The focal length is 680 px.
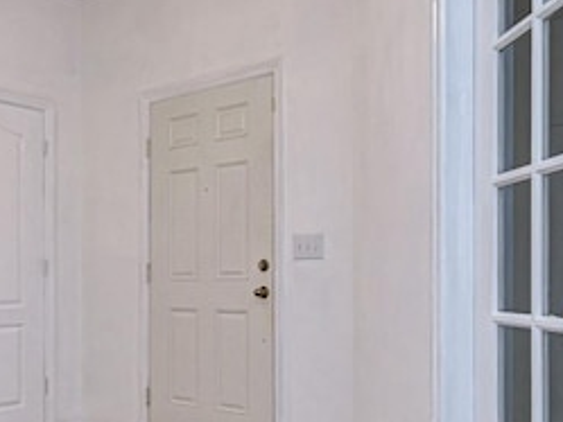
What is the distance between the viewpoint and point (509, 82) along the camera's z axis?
5.90 feet

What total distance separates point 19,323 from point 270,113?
199 cm

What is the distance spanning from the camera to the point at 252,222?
3.66 m

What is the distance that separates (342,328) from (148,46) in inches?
84.1

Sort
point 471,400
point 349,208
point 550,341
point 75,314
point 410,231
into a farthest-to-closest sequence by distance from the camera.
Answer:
point 75,314
point 349,208
point 410,231
point 471,400
point 550,341

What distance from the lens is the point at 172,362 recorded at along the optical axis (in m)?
3.91

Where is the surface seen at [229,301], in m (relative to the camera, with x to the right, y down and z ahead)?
(-0.29, 0.50, 3.73)

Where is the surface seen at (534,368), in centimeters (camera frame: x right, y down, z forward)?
(58, 37, 159)

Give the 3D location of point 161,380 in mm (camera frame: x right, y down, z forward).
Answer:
(-714, 1008, 3945)

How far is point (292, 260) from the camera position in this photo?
3.47 metres

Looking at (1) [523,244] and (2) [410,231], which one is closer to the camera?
(1) [523,244]

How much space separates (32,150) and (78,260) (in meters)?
0.76

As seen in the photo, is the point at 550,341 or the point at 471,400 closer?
the point at 550,341

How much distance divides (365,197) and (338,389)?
1.07m

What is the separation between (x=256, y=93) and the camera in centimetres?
370

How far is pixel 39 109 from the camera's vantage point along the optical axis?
4277 millimetres

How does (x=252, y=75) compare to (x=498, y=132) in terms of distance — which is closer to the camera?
(x=498, y=132)

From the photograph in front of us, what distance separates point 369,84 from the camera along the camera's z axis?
2714mm

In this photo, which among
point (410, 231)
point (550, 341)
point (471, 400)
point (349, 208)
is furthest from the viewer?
point (349, 208)

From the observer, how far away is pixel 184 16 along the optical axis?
13.3 ft

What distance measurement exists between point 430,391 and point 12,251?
296cm

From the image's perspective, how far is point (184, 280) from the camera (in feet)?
12.8

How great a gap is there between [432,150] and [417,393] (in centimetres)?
74
